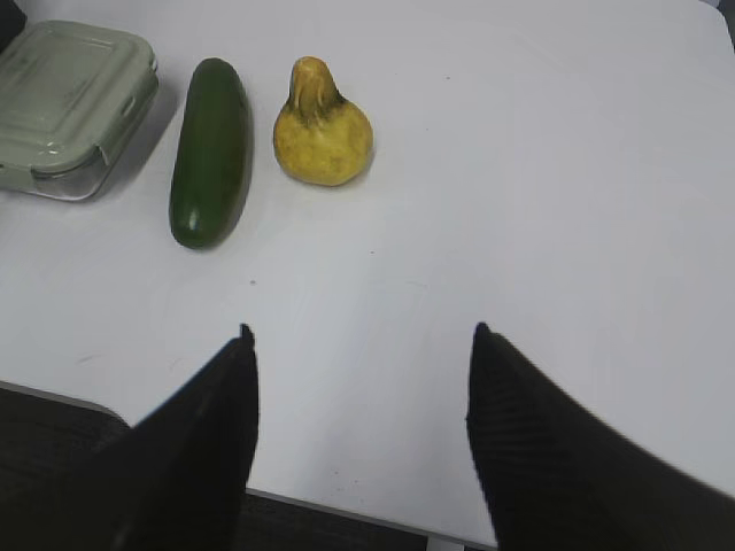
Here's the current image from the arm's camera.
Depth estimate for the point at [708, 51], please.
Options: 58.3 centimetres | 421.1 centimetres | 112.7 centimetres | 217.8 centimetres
58.3 centimetres

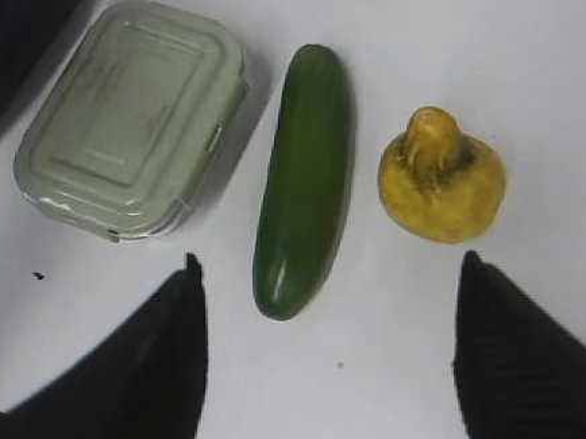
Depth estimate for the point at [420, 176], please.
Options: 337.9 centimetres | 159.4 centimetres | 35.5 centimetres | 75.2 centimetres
35.5 centimetres

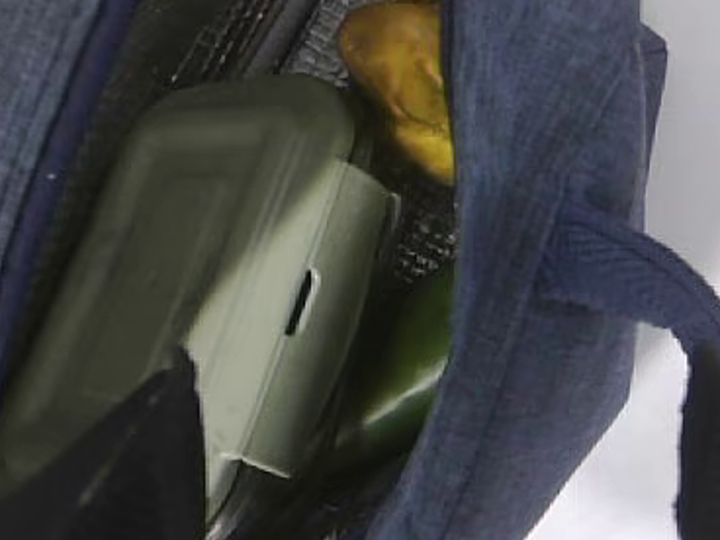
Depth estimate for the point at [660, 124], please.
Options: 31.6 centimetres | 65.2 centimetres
31.6 centimetres

